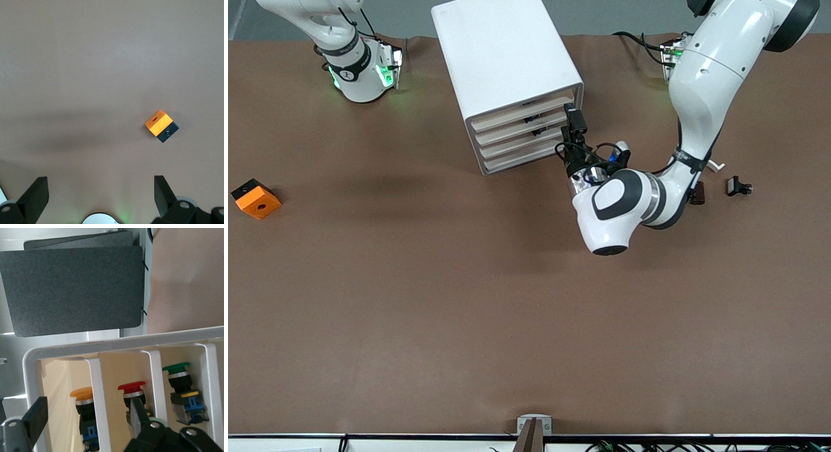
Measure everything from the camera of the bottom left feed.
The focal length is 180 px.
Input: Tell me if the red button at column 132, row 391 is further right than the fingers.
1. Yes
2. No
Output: 1.
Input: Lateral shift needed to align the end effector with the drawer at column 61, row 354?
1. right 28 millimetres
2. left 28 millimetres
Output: 2.
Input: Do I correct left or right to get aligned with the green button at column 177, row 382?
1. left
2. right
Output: 2.
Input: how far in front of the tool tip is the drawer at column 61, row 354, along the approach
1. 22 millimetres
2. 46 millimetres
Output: 1.
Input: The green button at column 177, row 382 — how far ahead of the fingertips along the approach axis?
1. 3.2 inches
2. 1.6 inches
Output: 1.
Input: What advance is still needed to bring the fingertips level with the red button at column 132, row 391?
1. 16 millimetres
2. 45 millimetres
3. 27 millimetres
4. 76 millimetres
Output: 4.
